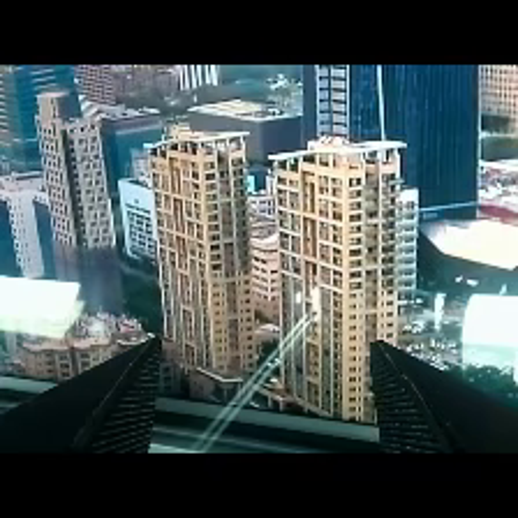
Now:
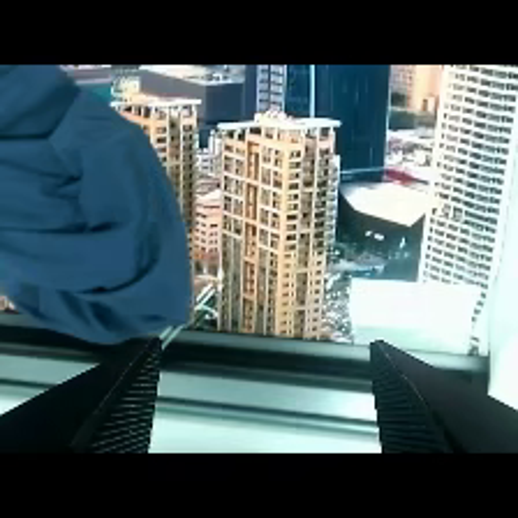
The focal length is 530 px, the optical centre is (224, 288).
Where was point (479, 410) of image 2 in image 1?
on the gripper
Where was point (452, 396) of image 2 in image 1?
on the gripper
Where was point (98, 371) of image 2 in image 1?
on the gripper
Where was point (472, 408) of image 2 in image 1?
on the gripper
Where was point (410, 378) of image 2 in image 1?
on the gripper
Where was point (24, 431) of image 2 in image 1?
on the gripper
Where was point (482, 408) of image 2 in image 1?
on the gripper
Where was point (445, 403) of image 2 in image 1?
on the gripper
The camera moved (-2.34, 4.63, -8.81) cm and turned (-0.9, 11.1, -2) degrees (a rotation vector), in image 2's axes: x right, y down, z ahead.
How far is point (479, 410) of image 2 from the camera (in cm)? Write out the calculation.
Match in image 1: it moves with the camera, so can't triangulate
Estimated depth: about 12.1 cm
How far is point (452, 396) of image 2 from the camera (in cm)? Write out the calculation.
Match in image 1: it moves with the camera, so can't triangulate
Estimated depth: about 13.0 cm
